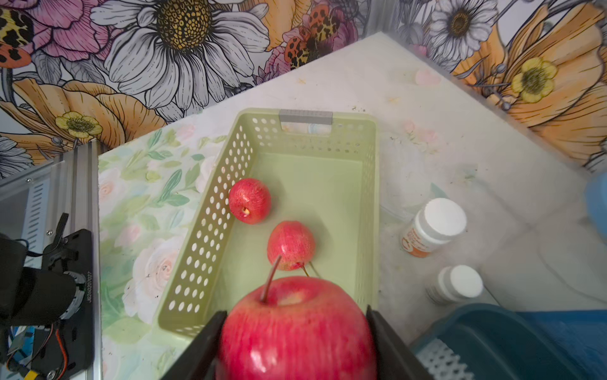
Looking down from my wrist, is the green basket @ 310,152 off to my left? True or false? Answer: false
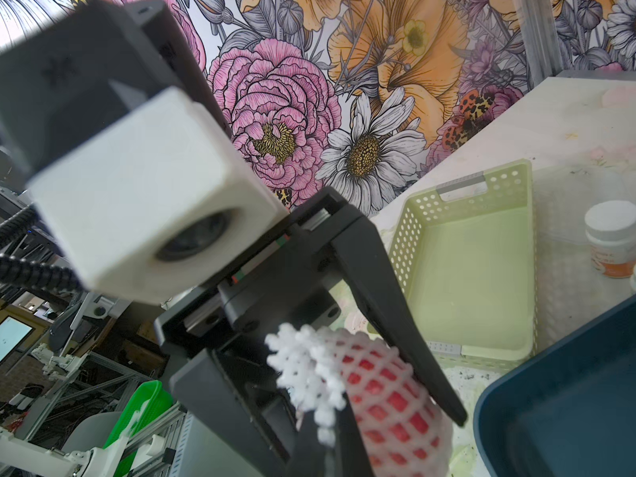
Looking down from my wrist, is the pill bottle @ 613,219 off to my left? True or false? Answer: false
